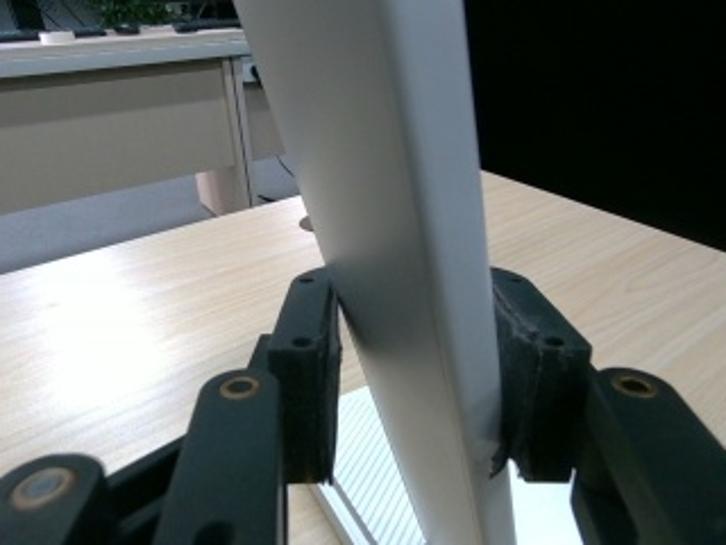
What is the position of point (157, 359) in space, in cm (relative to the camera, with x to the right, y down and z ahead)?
(-13.8, 5.9, 33.2)

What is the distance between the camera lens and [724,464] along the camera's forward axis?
0.054 meters

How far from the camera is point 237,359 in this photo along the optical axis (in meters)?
0.330

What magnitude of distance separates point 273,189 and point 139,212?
60.7cm

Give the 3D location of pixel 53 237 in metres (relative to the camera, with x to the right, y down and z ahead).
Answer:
(-1.264, -0.144, 2.008)

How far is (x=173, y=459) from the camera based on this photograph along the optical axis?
67 millimetres

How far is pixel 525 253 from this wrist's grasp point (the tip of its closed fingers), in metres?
0.364

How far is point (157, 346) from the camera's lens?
345 mm

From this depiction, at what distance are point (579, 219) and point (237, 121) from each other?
4.514ft

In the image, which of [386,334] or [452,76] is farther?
[386,334]

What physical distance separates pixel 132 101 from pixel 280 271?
1.295 metres

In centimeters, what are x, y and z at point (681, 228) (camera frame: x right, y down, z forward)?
(71.1, -9.9, 108.5)

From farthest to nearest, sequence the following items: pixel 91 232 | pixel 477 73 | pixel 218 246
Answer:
pixel 91 232 → pixel 477 73 → pixel 218 246

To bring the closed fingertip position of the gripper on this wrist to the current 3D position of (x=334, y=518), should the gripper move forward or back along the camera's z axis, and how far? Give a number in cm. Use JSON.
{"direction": "forward", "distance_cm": 11.5}

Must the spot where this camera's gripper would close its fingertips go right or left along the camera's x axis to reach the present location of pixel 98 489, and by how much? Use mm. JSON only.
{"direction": "left", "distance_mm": 40}

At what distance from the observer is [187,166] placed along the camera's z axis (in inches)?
64.53

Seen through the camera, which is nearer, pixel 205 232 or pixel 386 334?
pixel 386 334

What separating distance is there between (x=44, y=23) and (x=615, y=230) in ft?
6.442

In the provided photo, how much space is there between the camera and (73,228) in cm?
209.2

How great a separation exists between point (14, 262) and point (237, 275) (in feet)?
6.039

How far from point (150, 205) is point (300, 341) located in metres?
2.438

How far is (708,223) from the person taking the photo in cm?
103.9

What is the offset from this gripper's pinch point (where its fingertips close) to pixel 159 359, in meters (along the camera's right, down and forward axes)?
(-0.147, 0.051, 0.219)

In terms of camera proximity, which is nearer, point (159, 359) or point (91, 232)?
point (159, 359)

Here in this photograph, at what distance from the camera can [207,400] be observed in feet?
0.220

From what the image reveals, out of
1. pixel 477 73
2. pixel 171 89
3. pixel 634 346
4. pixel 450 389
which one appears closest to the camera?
pixel 450 389

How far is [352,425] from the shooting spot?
0.277 m
